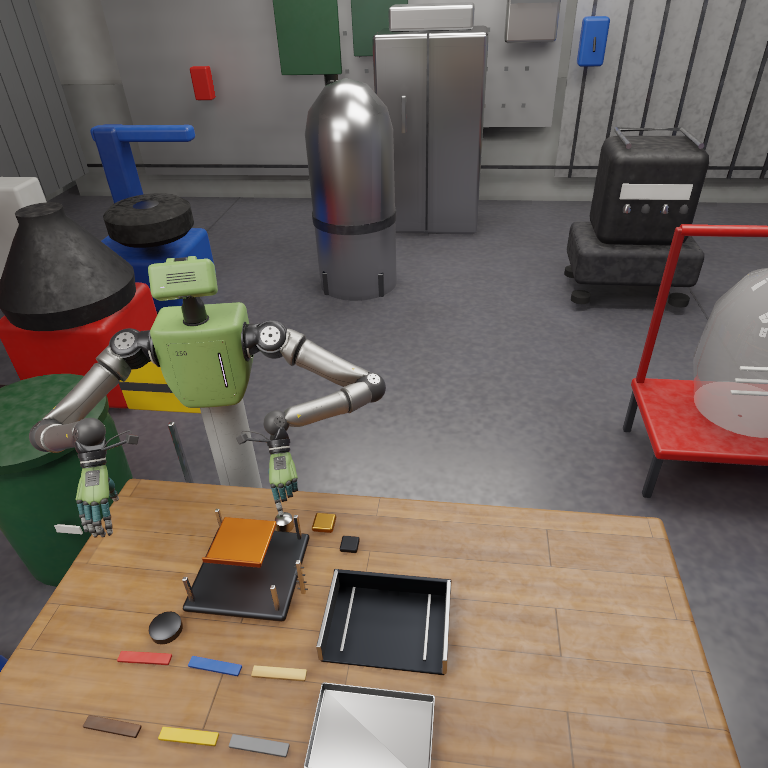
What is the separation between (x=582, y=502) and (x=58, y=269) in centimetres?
301.2

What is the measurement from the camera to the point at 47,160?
5873 millimetres

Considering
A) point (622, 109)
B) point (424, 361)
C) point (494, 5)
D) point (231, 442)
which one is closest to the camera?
point (231, 442)

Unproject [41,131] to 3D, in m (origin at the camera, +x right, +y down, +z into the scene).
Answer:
(-3.332, -2.456, 5.772)

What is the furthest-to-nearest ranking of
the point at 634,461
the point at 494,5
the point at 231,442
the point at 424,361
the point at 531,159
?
the point at 531,159
the point at 494,5
the point at 424,361
the point at 634,461
the point at 231,442

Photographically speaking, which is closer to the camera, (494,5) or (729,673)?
(729,673)

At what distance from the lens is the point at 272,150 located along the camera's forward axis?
6.375 m

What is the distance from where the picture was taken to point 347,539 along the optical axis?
5.610 ft

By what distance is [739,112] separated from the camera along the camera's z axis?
559.3 centimetres

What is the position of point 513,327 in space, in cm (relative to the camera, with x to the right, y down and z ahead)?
(94.2, -41.1, 431.5)

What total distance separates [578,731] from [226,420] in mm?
1384

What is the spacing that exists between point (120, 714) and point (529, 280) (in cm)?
431.0

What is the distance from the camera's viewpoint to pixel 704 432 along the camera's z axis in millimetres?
2816

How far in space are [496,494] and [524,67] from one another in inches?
174.25

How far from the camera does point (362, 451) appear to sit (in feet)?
10.798

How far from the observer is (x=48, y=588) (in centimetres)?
263.4

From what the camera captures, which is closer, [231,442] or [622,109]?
[231,442]

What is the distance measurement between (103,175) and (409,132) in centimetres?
390.7

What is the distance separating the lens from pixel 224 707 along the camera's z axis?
1354 millimetres

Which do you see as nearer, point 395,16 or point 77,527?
point 77,527

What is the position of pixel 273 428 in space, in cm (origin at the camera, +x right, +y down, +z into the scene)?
(-31.1, 12.5, 167.0)

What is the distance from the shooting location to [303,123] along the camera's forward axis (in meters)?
6.170

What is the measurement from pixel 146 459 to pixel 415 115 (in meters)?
3.693
